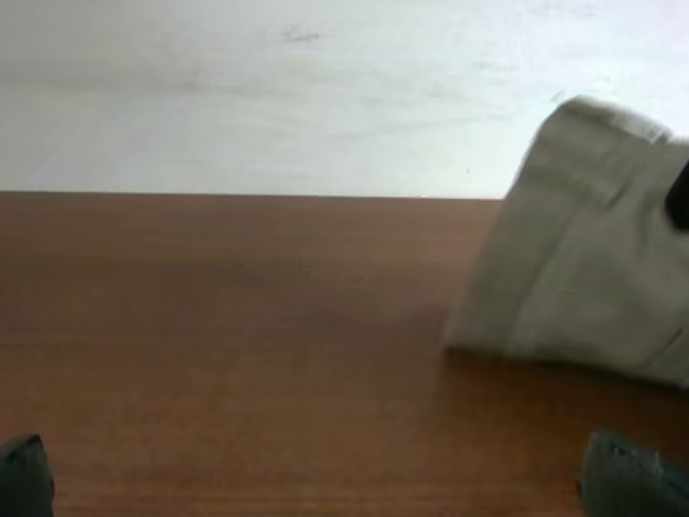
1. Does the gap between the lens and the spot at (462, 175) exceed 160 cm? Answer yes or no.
No
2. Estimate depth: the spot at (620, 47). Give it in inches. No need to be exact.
About 22 in
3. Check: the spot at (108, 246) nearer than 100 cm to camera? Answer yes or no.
Yes
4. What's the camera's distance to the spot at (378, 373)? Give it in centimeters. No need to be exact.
About 38 cm
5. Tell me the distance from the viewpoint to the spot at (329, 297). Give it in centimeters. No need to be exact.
About 46 cm
